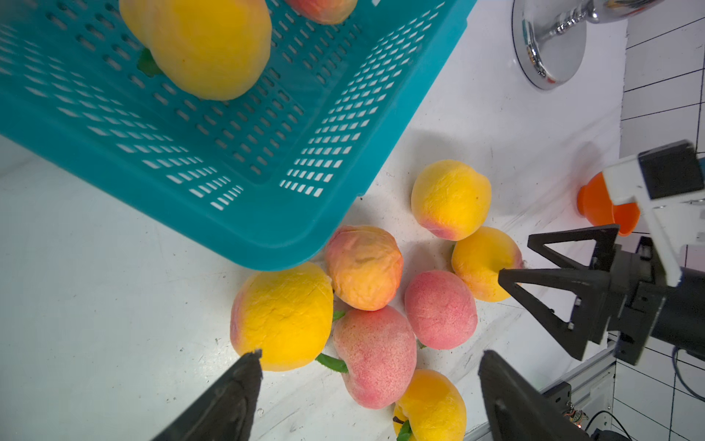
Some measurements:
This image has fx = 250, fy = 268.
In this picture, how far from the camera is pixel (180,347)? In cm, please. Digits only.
19.8
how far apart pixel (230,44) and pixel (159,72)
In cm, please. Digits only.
7.9
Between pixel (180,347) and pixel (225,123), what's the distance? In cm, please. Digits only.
17.2
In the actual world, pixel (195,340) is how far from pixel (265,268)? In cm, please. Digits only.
13.8
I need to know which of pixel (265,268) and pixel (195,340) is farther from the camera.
pixel (195,340)
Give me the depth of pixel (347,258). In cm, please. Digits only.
19.6
